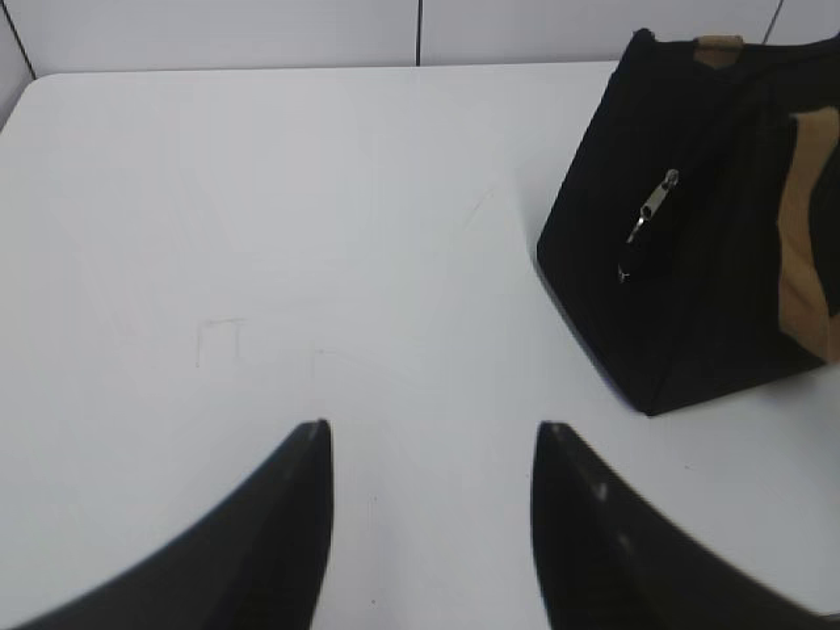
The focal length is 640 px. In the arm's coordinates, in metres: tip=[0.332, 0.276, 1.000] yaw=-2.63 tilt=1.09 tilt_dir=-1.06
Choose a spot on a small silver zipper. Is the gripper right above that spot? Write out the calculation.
Small silver zipper: pixel (652, 210)
Spot straight below the gripper: below the picture
Offset right in the picture ~ 0.119 m
Offset up in the picture ~ 0.212 m
Picture right, in the arm's axes = (cos(yaw), sin(yaw)) = (cos(-2.63), sin(-2.63)) = (-0.872, -0.490)
Picture up, in the arm's axes = (-sin(yaw), cos(yaw)) = (0.490, -0.872)
Move = offset right * picture right + offset up * picture up = 0.119 * (-0.872, -0.490) + 0.212 * (0.490, -0.872) = (0.000, -0.243) m
New position = tip + move = (0.332, 0.276) + (0.000, -0.243) = (0.332, 0.033) m
Distance to move = sqrt(0.000**2 + (-0.243)**2) = 0.243 m
Lined up (within 0.02 m)? 0.243 >= 0.02, so no
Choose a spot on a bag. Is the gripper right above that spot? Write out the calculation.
Bag: pixel (694, 289)
Spot straight below the gripper: below the picture
Offset right in the picture ~ 0.140 m
Offset up in the picture ~ 0.178 m
Picture right, in the arm's axes = (cos(yaw), sin(yaw)) = (cos(-2.63), sin(-2.63)) = (-0.872, -0.490)
Picture up, in the arm's axes = (-sin(yaw), cos(yaw)) = (0.490, -0.872)
Move = offset right * picture right + offset up * picture up = 0.140 * (-0.872, -0.490) + 0.178 * (0.490, -0.872) = (-0.035, -0.224) m
New position = tip + move = (0.332, 0.276) + (-0.035, -0.224) = (0.297, 0.052) m
Distance to move = sqrt((-0.035)**2 + (-0.224)**2) = 0.227 m
Lined up (within 0.02 m)? 0.227 >= 0.02, so no
